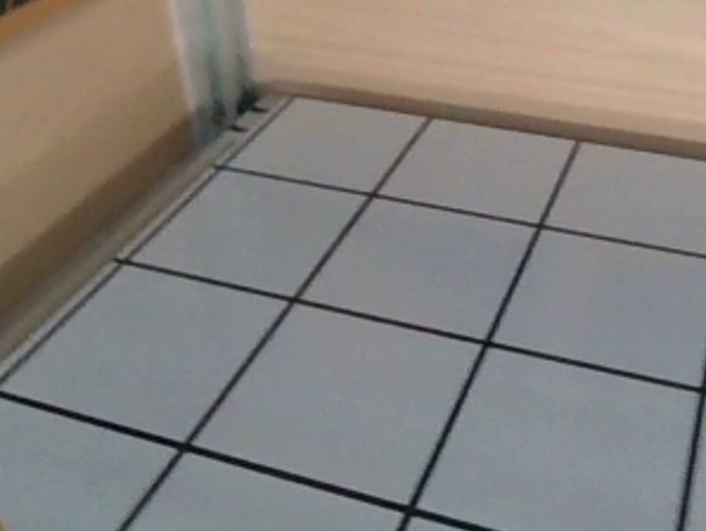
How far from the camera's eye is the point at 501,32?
0.588 meters

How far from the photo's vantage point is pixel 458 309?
0.456 metres

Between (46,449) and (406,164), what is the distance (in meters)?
0.263

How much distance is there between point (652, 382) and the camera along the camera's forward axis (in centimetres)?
40.5

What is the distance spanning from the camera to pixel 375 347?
439 millimetres

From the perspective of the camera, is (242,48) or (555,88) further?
(242,48)

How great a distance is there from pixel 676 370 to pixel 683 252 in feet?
0.304

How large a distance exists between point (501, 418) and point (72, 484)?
0.174 meters

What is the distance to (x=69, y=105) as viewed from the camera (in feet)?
1.871

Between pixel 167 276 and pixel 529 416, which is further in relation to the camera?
pixel 167 276

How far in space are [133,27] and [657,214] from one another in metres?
0.347

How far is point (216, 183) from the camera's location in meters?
0.565

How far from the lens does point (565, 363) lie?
1.377ft

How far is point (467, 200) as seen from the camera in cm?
53.3

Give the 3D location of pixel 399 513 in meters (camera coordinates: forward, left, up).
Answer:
(0.364, -0.019, -0.094)

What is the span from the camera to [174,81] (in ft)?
2.163

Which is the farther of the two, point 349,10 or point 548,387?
point 349,10

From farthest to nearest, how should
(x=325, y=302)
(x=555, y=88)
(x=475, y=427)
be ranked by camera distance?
(x=555, y=88)
(x=325, y=302)
(x=475, y=427)

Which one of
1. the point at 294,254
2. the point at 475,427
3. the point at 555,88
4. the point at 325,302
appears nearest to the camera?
the point at 475,427

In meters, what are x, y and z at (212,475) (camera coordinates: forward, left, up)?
(0.386, 0.055, -0.083)

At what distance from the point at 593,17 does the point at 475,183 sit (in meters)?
0.129

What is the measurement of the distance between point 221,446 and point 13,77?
253 mm

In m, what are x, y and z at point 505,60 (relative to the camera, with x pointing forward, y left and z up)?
(0.597, -0.100, 0.133)
